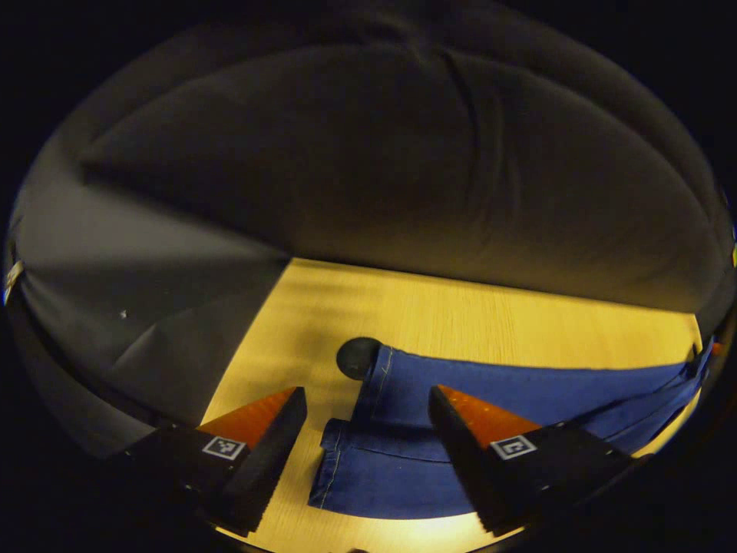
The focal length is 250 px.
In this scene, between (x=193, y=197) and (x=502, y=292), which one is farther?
(x=502, y=292)

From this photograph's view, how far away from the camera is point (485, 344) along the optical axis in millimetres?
304

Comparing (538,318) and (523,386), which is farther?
(538,318)

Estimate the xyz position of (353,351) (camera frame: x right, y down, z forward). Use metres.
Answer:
(-0.019, 0.107, 0.302)

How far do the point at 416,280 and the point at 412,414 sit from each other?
23.0 cm

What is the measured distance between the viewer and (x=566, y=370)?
9.67 inches

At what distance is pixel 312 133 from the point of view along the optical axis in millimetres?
175

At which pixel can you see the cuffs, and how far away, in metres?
(370, 430), 0.226 metres

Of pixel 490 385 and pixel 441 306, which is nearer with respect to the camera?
pixel 490 385

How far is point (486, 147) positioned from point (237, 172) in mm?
248

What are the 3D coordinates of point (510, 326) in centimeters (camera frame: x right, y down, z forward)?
(21.1, 8.4, 32.2)

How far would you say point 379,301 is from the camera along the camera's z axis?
1.205 feet

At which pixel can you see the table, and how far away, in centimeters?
(462, 307), 35.1 centimeters

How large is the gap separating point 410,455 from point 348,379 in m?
0.131

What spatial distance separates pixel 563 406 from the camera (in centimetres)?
20.7

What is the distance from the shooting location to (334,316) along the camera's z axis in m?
0.355

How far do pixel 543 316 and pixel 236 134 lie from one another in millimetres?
492

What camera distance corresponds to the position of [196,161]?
20.1cm

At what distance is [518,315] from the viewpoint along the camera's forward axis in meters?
0.334
